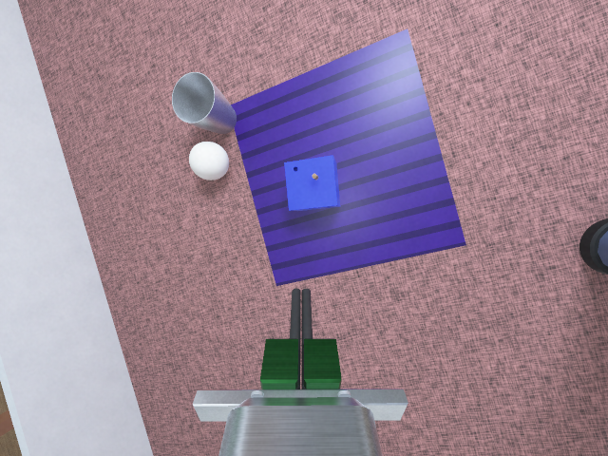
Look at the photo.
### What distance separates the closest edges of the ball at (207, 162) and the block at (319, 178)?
13 cm

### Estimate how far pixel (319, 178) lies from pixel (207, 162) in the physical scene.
21 cm

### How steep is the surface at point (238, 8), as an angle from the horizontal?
0°

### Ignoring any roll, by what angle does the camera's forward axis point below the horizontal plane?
77°

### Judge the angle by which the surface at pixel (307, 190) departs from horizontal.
0°

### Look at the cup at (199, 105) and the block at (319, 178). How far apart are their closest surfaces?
15 cm

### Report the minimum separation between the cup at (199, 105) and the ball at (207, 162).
2 cm

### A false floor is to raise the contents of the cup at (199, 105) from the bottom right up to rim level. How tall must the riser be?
9 cm

